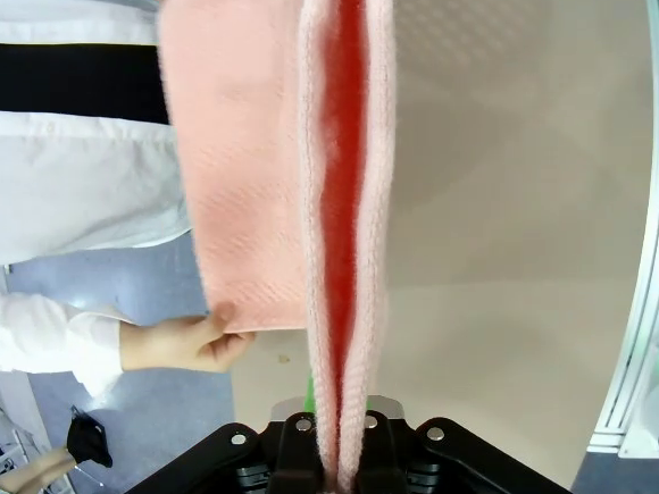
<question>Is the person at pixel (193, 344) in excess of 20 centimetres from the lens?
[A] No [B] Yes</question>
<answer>B</answer>
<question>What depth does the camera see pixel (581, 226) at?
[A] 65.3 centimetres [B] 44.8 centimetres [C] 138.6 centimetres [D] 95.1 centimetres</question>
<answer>B</answer>
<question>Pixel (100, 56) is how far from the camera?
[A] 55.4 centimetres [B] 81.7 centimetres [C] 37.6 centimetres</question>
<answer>C</answer>
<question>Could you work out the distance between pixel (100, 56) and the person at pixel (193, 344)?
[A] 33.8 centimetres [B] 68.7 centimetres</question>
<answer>A</answer>
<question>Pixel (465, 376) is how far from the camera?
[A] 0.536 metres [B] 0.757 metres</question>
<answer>A</answer>
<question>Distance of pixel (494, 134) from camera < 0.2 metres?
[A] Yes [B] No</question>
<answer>B</answer>
